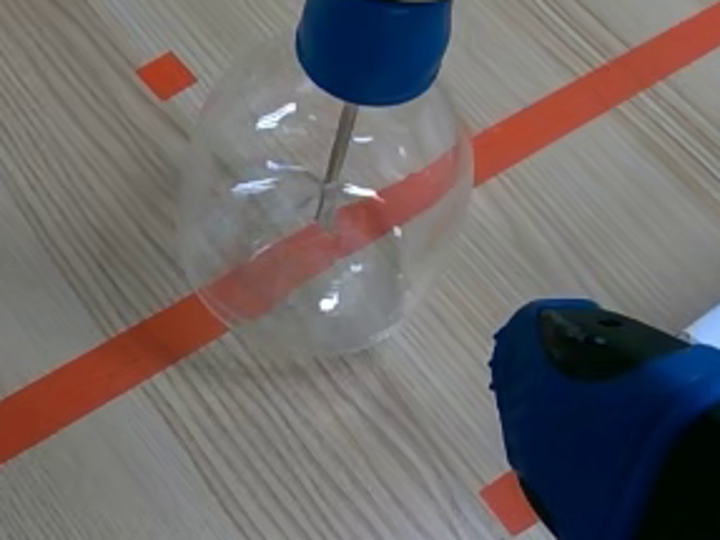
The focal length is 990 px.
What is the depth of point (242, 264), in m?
0.31
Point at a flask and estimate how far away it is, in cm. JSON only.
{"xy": [327, 159], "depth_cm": 27.6}
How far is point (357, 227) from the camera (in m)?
0.29
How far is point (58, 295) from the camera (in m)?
0.35
